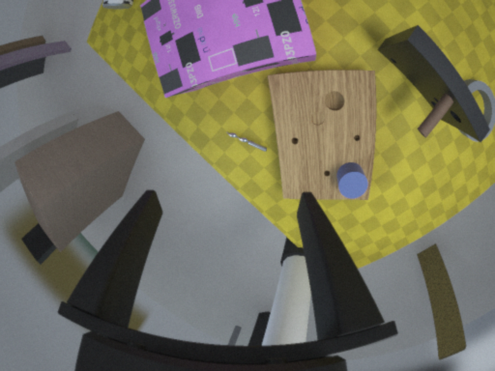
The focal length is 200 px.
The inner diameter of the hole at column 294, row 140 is 1 centimeter.
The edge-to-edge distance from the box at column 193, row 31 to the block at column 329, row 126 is 1 centimeter.
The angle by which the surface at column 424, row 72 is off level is 90°.
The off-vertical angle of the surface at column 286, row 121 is 90°.
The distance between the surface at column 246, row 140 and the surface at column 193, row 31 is 20 centimeters.
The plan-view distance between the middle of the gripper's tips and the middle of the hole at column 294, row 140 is 4 centimeters.
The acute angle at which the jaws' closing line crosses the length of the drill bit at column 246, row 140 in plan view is 18°.
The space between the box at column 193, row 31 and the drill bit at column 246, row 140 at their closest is 9 centimeters.
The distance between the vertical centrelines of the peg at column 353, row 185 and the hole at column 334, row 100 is 11 centimeters.
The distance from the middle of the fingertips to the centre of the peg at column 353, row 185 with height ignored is 13 centimeters.
